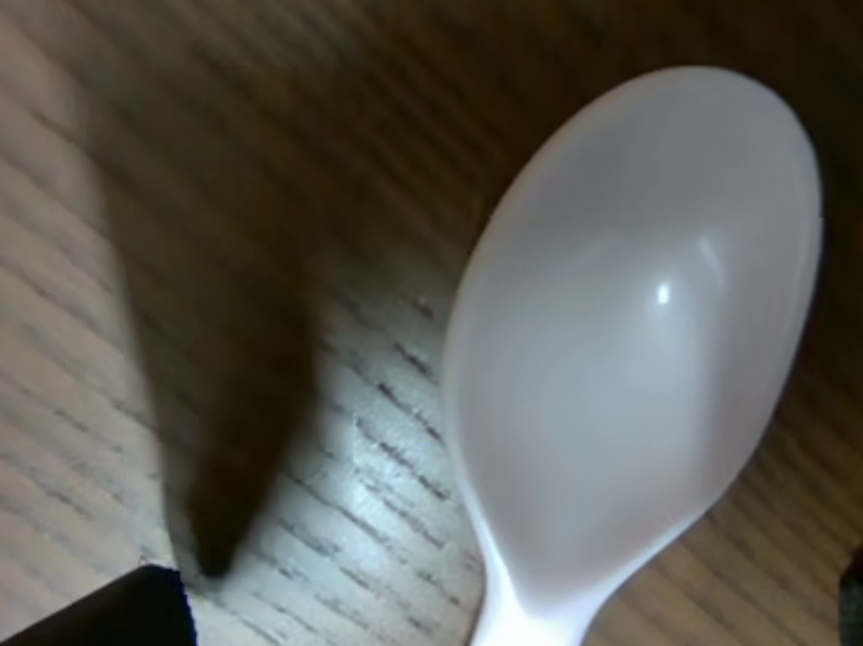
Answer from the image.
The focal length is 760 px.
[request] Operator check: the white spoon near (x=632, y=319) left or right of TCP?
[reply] Right
